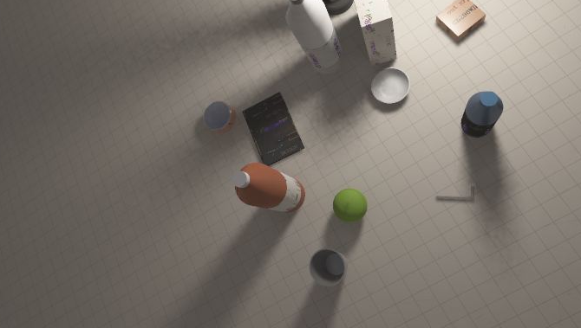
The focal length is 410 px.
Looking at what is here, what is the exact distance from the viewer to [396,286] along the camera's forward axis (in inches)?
37.23

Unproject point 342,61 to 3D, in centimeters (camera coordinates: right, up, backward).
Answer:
(13.7, 26.9, -106.6)

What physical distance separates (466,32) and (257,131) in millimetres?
567

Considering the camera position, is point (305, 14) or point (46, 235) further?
point (46, 235)

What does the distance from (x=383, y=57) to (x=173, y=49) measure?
2.069 ft

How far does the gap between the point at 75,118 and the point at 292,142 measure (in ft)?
2.404

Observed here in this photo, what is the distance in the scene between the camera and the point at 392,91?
40.06 inches

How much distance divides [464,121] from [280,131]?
44.2 centimetres

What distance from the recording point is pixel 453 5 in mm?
984

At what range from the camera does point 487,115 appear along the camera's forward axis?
2.665ft

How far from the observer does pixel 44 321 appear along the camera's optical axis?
1204mm

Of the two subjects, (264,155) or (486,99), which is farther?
(264,155)

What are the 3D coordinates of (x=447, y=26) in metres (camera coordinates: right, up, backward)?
(0.375, 0.330, -0.981)

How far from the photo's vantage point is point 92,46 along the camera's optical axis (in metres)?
1.333

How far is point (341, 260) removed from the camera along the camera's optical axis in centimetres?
98.6

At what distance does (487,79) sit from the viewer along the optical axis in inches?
37.86
